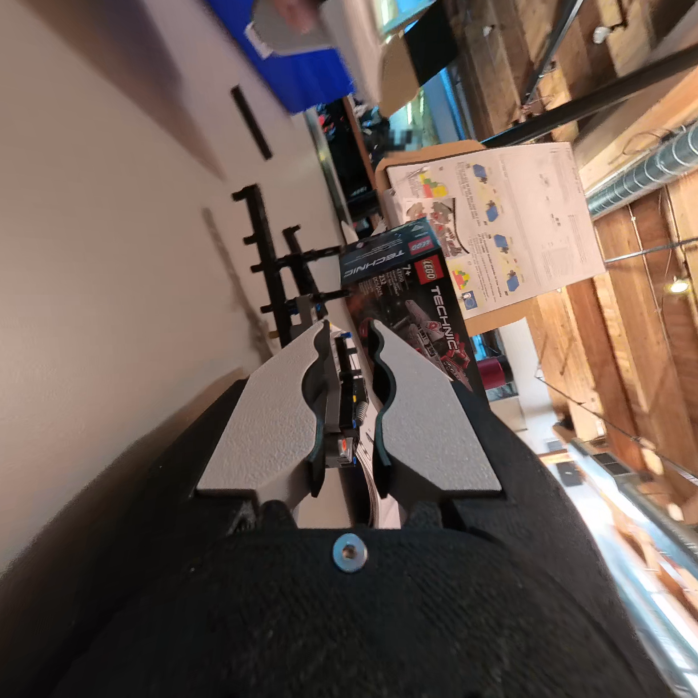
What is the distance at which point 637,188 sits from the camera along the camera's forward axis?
2.391m

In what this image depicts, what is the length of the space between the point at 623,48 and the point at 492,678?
5.086 meters

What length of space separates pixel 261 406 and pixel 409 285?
335 mm

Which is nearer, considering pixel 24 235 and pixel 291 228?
pixel 24 235

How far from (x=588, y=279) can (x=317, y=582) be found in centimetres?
636.3

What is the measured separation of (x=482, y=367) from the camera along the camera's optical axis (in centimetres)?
57.4

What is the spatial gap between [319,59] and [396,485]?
46.4 centimetres

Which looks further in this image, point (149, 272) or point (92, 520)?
point (149, 272)

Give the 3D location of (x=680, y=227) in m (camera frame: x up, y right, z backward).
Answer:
(1.081, 2.947, -2.604)

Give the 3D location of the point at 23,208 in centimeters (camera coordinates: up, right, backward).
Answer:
(4.0, -9.2, -8.3)

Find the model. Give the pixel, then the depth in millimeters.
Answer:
(341, 400), 170 millimeters

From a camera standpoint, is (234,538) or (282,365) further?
(282,365)

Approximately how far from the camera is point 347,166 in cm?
182.1

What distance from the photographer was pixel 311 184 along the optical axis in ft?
1.388

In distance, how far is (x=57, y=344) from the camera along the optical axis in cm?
8.0

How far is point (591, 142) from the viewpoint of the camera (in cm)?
293.8

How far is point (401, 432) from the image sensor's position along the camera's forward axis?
3.01 inches

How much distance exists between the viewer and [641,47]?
9.205 ft
